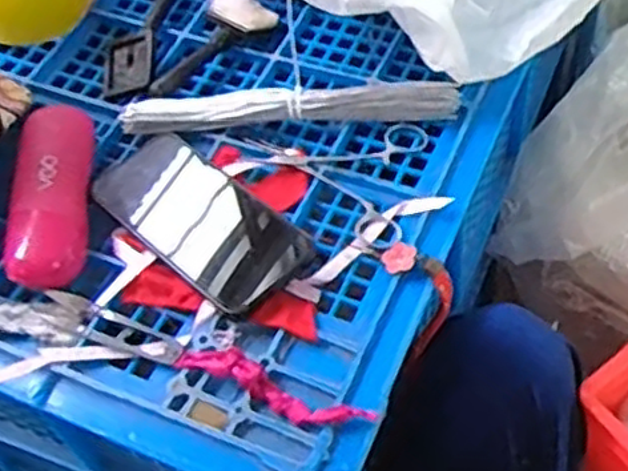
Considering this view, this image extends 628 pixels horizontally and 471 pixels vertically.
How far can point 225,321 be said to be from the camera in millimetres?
537

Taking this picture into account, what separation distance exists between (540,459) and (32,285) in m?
0.35

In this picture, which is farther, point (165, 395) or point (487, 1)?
point (487, 1)

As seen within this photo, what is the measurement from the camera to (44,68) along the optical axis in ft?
2.33

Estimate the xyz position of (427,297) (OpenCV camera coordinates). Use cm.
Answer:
(7.5, 4.1, 53.3)

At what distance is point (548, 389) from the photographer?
0.55 metres

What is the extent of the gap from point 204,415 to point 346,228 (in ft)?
0.54

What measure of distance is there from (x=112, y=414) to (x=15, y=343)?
0.09 metres

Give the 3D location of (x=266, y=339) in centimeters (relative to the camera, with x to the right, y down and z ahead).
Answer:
(-2.9, 6.7, 53.1)

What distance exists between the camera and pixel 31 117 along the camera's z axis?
2.023ft

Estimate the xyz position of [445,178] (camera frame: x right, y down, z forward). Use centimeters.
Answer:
(9.5, -4.0, 59.0)

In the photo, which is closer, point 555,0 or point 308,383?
point 308,383

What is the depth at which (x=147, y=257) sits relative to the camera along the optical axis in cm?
57.6

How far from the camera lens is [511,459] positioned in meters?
0.53

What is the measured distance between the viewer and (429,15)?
576 mm

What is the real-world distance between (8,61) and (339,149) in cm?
29.3

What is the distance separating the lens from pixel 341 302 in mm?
548

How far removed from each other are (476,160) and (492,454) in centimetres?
21.0

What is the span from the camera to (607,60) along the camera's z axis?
0.70 meters

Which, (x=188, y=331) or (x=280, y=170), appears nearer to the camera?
(x=188, y=331)

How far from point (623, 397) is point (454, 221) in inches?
8.75
